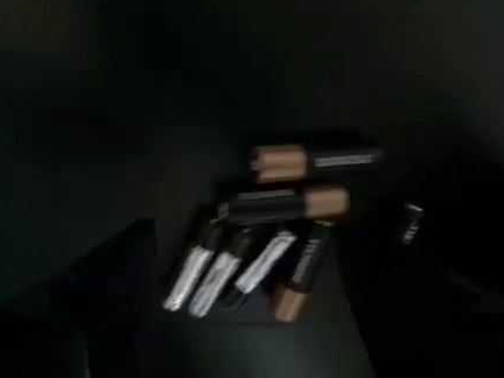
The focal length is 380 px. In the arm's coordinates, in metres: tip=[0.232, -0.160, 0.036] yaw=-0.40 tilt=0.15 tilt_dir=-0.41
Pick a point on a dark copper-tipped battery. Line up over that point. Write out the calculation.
Dark copper-tipped battery: pixel (272, 207)
Spot straight below the gripper: (213, 175)
Gap right in the image ~ 0.021 m
Gap up in the image ~ -0.009 m
Image right, in the arm's axes = (cos(yaw), sin(yaw)) = (cos(-0.40), sin(-0.40)) = (0.921, -0.389)
Image up, in the arm's axes = (-sin(yaw), cos(yaw)) = (0.389, 0.921)
Move = gap right * image right + gap up * image up = 0.021 * (0.921, -0.389) + (-0.009) * (0.389, 0.921) = (0.016, -0.016) m
Target = tip + move = (0.232, -0.160) + (0.016, -0.016) = (0.248, -0.176) m
Distance to move = sqrt(0.016**2 + (-0.016)**2) = 0.023 m
Lined up before the move (within 0.02 m)? 0.023 >= 0.02, so no
